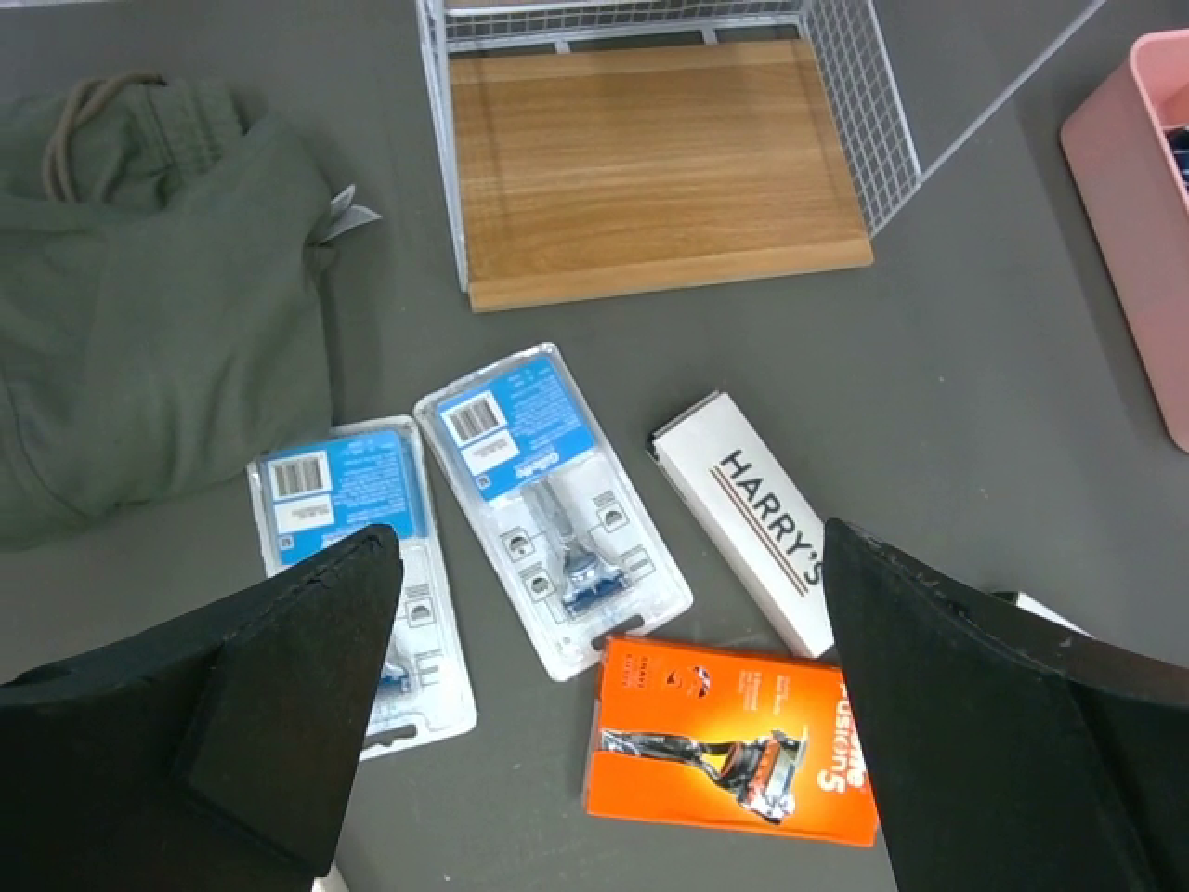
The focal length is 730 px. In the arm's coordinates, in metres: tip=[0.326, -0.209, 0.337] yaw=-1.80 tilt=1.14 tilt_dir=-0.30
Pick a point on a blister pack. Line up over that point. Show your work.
Blister pack: pixel (584, 565)
Spot straight below the gripper: (535, 609)
Offset right in the image ≈ 0.029 m
Offset up in the image ≈ 0.026 m
Image right, in the arm's axes = (cos(yaw), sin(yaw)) = (cos(-1.80), sin(-1.80)) = (-0.227, -0.974)
Image up, in the arm's axes = (-sin(yaw), cos(yaw)) = (0.974, -0.227)
Move = offset right * image right + offset up * image up = 0.029 * (-0.227, -0.974) + 0.026 * (0.974, -0.227) = (0.019, -0.034) m
Goal = tip + move = (0.326, -0.209) + (0.019, -0.034) = (0.345, -0.243) m
Length of the move = sqrt(0.019^2 + (-0.034)^2) = 0.039 m
Lined up before the move (within 0.02 m)? 0.039 >= 0.02, so no
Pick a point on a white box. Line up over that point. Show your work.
White box: pixel (708, 450)
Spot straight below the gripper: (535, 609)
Offset right in the image ≈ 0.104 m
Offset up in the image ≈ 0.097 m
Image right, in the arm's axes = (cos(yaw), sin(yaw)) = (cos(-1.80), sin(-1.80)) = (-0.227, -0.974)
Image up, in the arm's axes = (-sin(yaw), cos(yaw)) = (0.974, -0.227)
Move = offset right * image right + offset up * image up = 0.104 * (-0.227, -0.974) + 0.097 * (0.974, -0.227) = (0.071, -0.123) m
Goal = tip + move = (0.326, -0.209) + (0.071, -0.123) = (0.397, -0.332) m
Length of the move = sqrt(0.071^2 + (-0.123)^2) = 0.142 m
Lined up before the move (within 0.02 m)? 0.142 >= 0.02, so no
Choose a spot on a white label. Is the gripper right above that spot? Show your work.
White label: pixel (294, 515)
Spot straight below the gripper: (535, 609)
Offset right in the image ≈ -0.144 m
Offset up in the image ≈ 0.052 m
Image right, in the arm's axes = (cos(yaw), sin(yaw)) = (cos(-1.80), sin(-1.80)) = (-0.227, -0.974)
Image up, in the arm's axes = (-sin(yaw), cos(yaw)) = (0.974, -0.227)
Move = offset right * image right + offset up * image up = -0.144 * (-0.227, -0.974) + 0.052 * (0.974, -0.227) = (0.083, 0.128) m
Goal = tip + move = (0.326, -0.209) + (0.083, 0.128) = (0.409, -0.081) m
Length of the move = sqrt(0.083^2 + 0.128^2) = 0.153 m
Lined up (within 0.02 m)? 0.153 >= 0.02, so no
